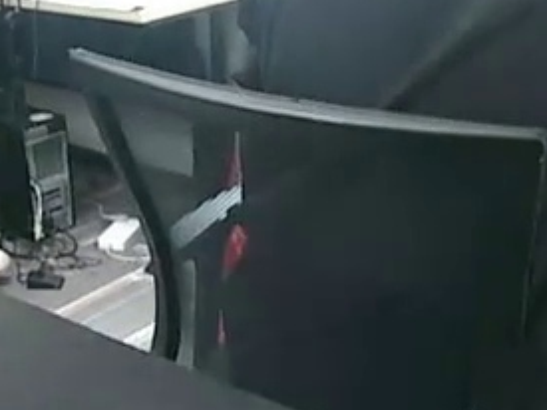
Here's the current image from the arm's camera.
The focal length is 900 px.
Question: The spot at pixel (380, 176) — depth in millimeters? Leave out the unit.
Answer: 725

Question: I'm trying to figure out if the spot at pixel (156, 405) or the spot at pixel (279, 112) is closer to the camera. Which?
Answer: spot at pixel (156, 405)

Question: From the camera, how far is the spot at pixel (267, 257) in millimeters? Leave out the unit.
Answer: 801

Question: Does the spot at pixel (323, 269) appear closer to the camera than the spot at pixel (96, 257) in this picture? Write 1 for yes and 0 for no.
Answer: 1

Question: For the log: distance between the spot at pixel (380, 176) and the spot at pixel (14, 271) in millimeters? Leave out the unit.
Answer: 1810

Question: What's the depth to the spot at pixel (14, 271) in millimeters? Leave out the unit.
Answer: 2351

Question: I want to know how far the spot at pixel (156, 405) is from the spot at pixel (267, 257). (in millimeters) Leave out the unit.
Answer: 241

